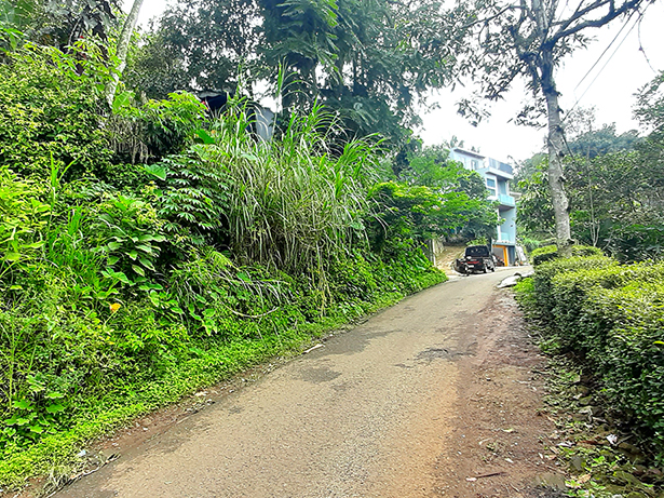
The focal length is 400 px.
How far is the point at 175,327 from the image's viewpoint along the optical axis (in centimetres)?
357

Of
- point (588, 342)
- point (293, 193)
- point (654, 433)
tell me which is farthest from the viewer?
point (293, 193)

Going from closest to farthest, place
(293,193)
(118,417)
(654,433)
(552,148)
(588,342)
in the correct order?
(654,433) → (118,417) → (588,342) → (293,193) → (552,148)

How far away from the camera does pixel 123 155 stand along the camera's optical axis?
15.7 ft

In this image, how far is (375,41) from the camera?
35.4ft

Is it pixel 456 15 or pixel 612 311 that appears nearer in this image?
pixel 612 311

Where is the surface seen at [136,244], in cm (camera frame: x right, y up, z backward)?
(-188, 4, -364)

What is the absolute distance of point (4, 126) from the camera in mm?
3650

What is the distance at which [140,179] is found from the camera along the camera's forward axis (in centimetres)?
443

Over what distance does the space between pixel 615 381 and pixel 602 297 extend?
915mm

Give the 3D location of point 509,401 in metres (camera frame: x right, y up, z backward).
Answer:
(1.37, -1.20, -3.34)

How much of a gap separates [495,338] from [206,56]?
35.2 ft

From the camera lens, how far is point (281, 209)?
5.13 m

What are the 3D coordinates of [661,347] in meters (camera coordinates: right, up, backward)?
(1.66, -0.50, -2.25)

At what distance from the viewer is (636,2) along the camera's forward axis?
26.9ft

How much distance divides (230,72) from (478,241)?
1907cm

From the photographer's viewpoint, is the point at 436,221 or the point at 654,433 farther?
the point at 436,221

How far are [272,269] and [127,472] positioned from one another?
3.28 m

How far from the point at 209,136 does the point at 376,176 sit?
3.57m

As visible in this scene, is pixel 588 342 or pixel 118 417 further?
pixel 588 342

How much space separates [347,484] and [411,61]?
37.1 ft

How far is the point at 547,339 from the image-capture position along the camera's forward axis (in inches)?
197

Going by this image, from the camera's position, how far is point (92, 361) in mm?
2760
